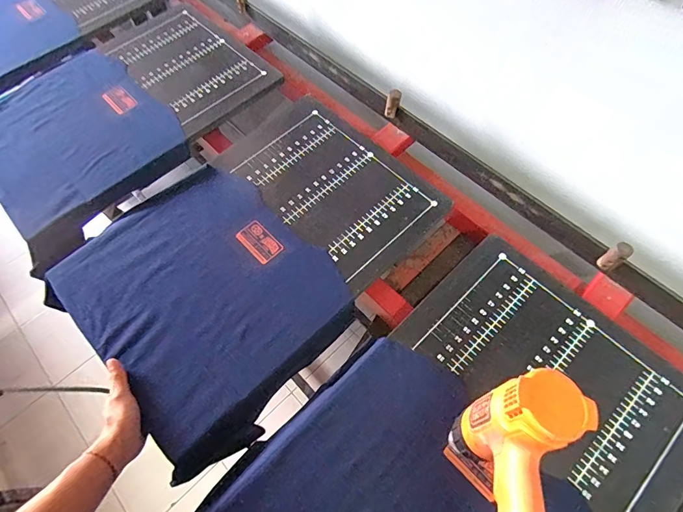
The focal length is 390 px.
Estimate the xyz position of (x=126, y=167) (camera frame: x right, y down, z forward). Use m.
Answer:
(-0.439, -0.179, 0.806)

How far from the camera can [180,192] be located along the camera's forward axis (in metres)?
0.750

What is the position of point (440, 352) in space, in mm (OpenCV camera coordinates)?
(148, 144, 590)

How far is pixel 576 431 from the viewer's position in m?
0.325

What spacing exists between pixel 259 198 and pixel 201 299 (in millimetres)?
212

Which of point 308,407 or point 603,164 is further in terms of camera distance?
point 603,164

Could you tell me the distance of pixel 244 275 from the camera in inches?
26.10

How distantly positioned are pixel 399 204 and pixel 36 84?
0.902 meters

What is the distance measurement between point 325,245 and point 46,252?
1.783 feet

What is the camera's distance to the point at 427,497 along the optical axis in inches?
20.17

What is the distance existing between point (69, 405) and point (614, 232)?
75.18 inches

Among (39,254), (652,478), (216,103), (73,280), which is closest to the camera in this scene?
(652,478)

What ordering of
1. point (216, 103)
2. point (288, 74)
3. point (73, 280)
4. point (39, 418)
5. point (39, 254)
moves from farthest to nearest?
1. point (39, 418)
2. point (288, 74)
3. point (216, 103)
4. point (39, 254)
5. point (73, 280)

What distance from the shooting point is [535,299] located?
2.037 feet

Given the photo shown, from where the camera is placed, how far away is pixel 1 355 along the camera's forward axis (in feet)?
5.202

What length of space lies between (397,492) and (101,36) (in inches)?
48.84

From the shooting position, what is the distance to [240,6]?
0.964 metres

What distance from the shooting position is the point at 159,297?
0.657 metres

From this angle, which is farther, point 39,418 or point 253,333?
point 39,418

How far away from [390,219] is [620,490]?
49.6 cm

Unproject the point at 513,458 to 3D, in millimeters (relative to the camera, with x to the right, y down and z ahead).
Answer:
(153, 181, 352)

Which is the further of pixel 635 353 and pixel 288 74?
pixel 288 74

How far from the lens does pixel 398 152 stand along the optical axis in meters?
0.796
